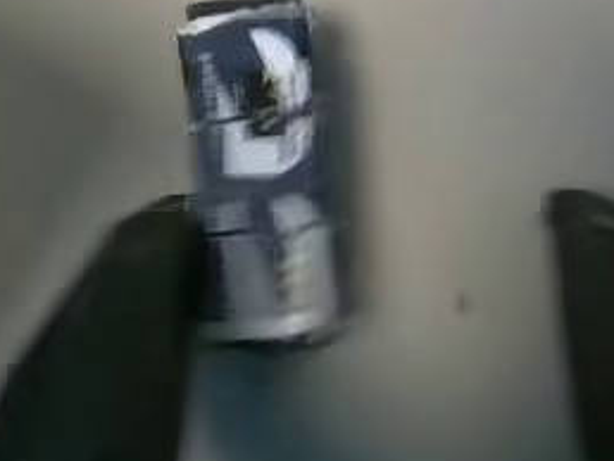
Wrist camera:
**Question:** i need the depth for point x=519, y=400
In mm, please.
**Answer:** 114

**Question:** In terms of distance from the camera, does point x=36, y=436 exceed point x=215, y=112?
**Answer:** no

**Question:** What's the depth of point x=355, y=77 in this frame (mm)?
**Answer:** 119

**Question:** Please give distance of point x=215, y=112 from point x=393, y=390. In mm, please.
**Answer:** 40

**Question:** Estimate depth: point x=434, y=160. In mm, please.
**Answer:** 117

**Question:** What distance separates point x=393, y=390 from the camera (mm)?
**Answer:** 116

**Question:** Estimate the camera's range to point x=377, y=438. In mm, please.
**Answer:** 116

